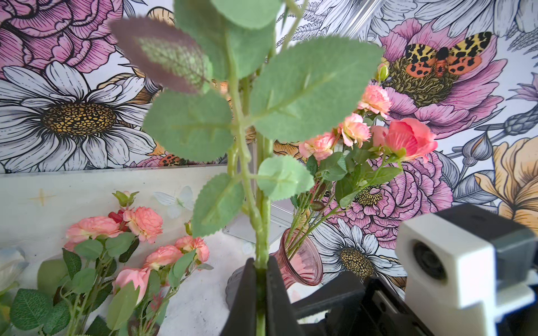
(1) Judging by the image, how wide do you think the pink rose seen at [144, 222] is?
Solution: ~0.063 m
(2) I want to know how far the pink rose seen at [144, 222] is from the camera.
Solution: ~0.359 m
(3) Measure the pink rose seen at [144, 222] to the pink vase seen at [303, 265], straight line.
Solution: ~0.316 m
